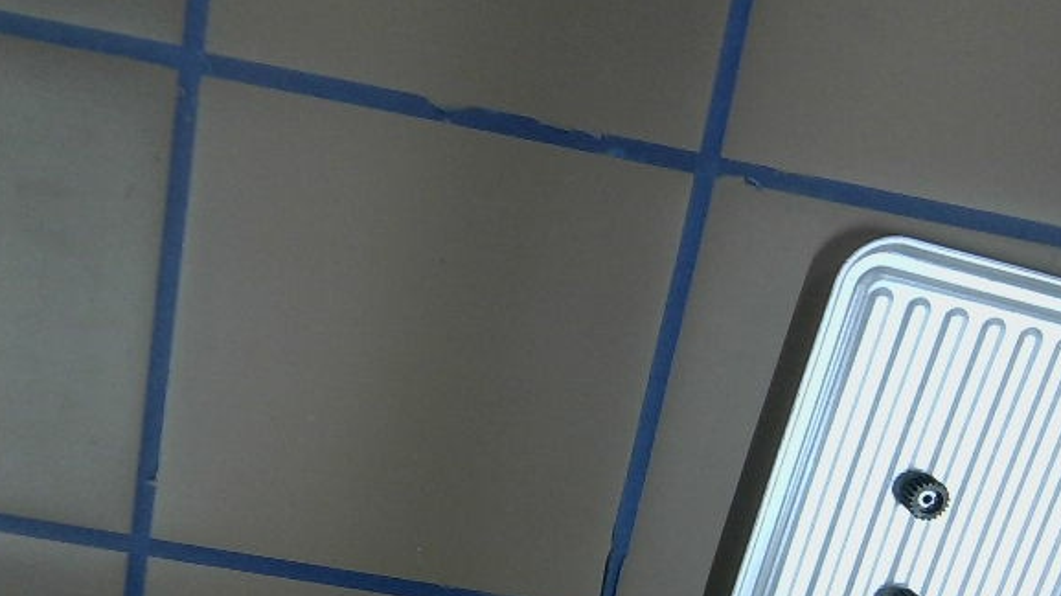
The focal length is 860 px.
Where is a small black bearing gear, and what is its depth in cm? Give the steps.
Position in the image: (922, 493)
Edge pixels: (901, 474), (940, 513)
Size in pixels = √((940 − 901)² + (513 − 474)²) = 55 px
Physical size ≈ 2.8 cm
Distance = focal length × physical size ÷ size in pixels = 860 × 2.8 ÷ 55 = 43.8 cm
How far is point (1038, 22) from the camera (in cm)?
39.4
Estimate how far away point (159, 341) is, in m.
0.415
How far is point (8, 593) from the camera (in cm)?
44.2
